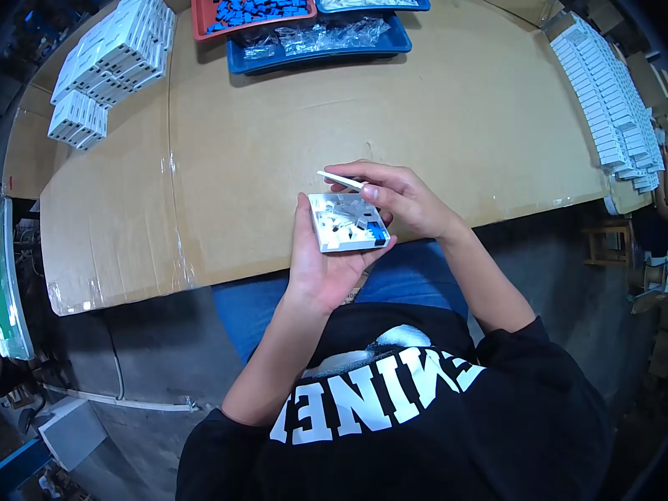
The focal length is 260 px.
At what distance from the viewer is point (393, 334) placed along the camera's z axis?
38.9 cm

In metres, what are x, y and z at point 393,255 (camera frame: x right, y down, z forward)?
(0.118, 0.010, 0.498)

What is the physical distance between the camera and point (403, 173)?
0.282 metres

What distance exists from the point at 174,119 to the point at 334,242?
42.5 cm

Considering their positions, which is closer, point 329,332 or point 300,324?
point 300,324

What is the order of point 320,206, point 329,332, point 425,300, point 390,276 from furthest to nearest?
1. point 390,276
2. point 425,300
3. point 329,332
4. point 320,206

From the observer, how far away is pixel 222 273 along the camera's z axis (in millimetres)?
411

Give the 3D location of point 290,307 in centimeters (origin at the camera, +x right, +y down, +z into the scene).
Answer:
(-4.9, 6.6, 28.8)

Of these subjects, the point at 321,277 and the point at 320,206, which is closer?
the point at 321,277

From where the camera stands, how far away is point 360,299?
486 millimetres

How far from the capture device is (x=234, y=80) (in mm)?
400

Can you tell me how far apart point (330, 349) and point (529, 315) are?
0.327 meters

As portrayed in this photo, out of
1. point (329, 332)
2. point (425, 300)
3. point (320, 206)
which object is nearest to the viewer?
point (320, 206)

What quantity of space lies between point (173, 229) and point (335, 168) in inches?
12.60

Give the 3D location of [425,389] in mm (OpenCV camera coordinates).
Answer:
(105, 156, 248)

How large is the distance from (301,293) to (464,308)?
0.328m

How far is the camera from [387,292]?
0.463 m

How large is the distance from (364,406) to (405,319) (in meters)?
0.174

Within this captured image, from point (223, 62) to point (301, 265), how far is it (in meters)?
0.475

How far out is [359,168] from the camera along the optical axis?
0.289 meters

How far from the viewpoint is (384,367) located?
0.283 metres

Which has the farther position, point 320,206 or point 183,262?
point 183,262

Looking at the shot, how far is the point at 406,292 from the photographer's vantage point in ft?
1.472
